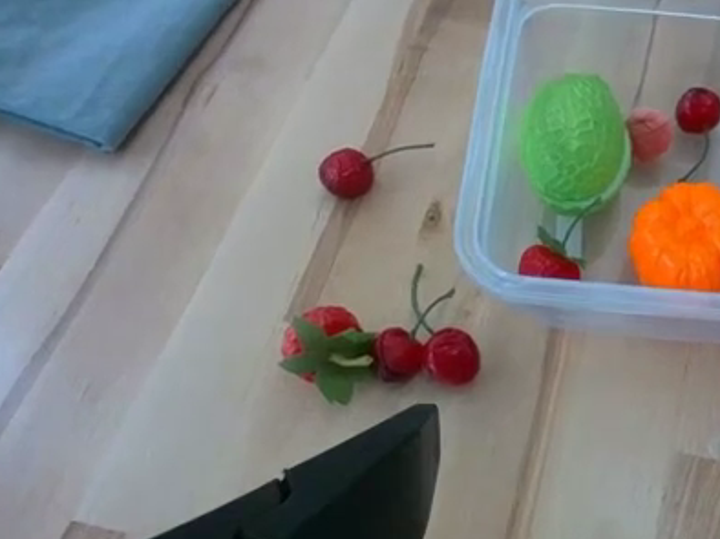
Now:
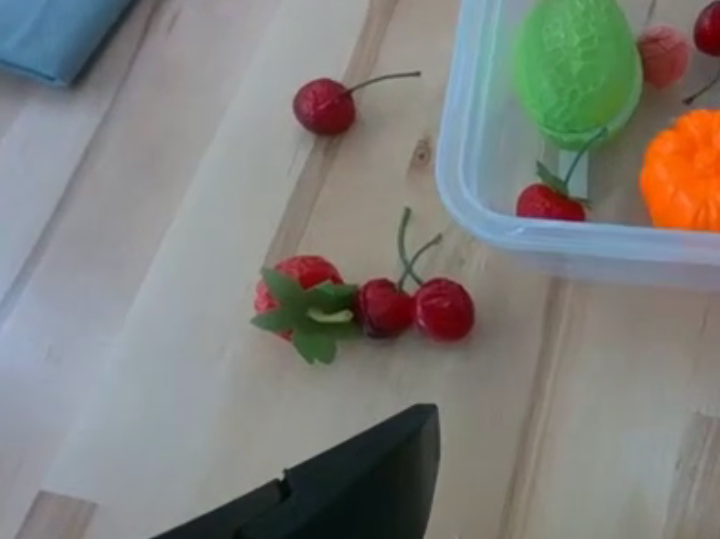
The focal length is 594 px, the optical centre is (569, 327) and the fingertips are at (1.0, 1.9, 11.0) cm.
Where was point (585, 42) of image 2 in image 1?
[582, 124]
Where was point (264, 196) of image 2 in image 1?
[289, 251]
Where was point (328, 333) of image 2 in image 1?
[346, 376]
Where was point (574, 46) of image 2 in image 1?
[573, 127]
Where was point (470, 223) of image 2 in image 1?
[481, 279]
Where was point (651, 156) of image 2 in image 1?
[639, 222]
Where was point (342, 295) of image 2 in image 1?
[362, 341]
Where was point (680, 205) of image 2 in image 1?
[664, 266]
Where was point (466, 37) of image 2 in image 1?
[481, 119]
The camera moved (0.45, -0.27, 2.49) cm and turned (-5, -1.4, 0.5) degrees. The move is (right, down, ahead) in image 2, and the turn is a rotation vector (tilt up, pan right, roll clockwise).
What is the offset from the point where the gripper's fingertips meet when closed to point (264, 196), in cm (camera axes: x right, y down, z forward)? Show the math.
Same point in image 1: (289, 251)
Lens distortion: small
Without the rotation = (289, 251) rotated by (5, 1.4, -0.5) degrees = (302, 201)
Shift in x = 302 - 264 = 38 px
Pixels from centre = 302 - 569 = -267 px
Depth = (focal length * move right - pixels from centre * move ahead) / shift = (594 * 0.45 - (-267) * 2.49) / 38 = (267.3 - (-664.83)) / 38 = 932.13 / 38 = 24.5 cm
Right of the camera ≈ -12.7 cm
Down from the camera ≈ -5.5 cm
From the fingertips = (right, down, depth) - fingertips = (-12.7, -5.5, 24.5) - (1.0, 1.9, 11.0) = (-13.7, -7.4, 13.5) cm
Between the fingers? no
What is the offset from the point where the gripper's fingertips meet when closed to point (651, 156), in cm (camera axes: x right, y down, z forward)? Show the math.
Same point in image 1: (639, 222)
Lens distortion: small, but there's too little parallax to triangulate reliably
Estimated depth ≈ 21.8 cm
Right of the camera = (x - centre x) * depth / focal length = (651 - 569) * 21.8 / 594 = 3.0 cm
Down from the camera = (y - centre y) * depth / focal length = (156 - 327) * 21.8 / 594 = -6.3 cm
From the fingertips = (right, down, depth) - fingertips = (3.0, -6.3, 21.8) - (1.0, 1.9, 11.0) = (2.0, -8.2, 10.8) cm
Between the fingers? no
